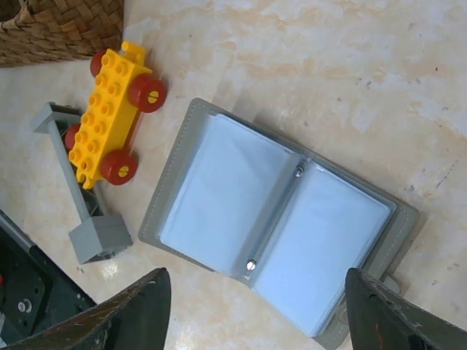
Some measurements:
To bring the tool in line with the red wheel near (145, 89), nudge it left.
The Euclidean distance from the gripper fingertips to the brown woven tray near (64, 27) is 10.6 inches.
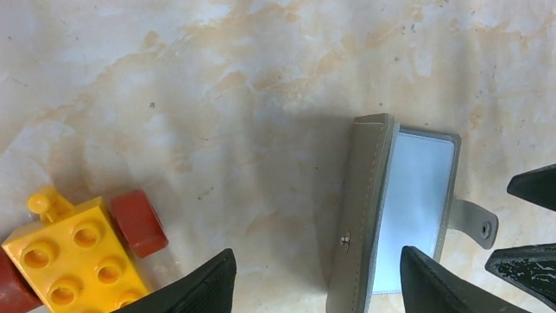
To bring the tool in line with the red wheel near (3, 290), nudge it left.
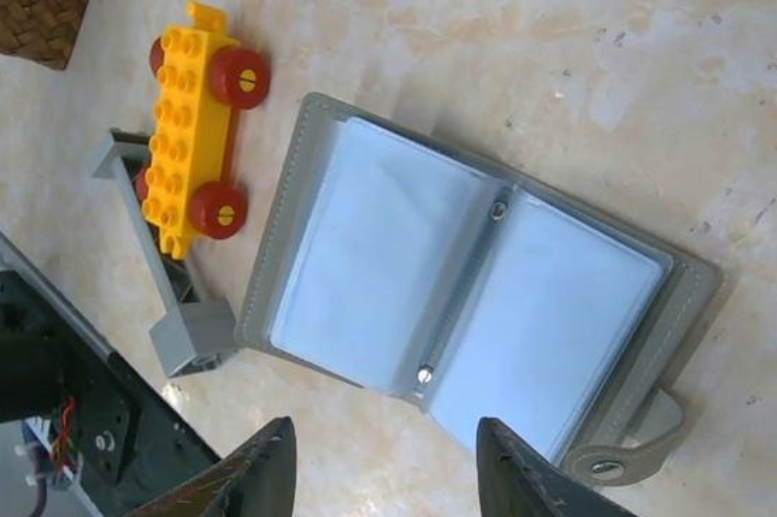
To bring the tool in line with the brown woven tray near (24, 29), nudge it left.
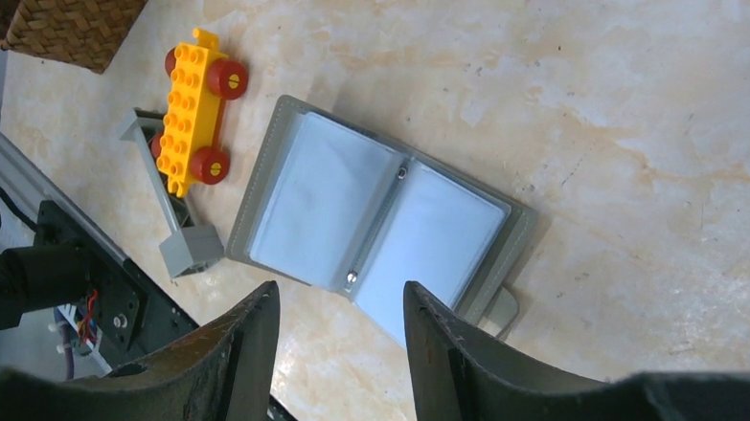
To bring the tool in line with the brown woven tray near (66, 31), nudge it left.
